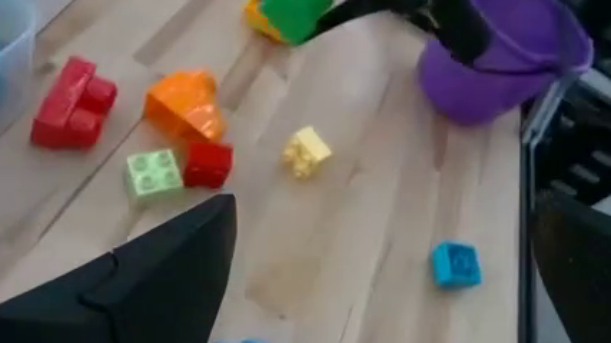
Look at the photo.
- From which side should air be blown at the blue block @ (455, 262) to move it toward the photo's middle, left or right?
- Right.
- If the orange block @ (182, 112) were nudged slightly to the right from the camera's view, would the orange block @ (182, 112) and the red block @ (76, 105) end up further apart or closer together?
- Further apart.
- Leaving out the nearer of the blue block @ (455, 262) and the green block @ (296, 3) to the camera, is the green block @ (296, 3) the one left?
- No.
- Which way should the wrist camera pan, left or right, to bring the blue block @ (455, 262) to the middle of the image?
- Right.
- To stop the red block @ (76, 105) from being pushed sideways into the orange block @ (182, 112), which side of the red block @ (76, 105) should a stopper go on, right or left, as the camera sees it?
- Right.
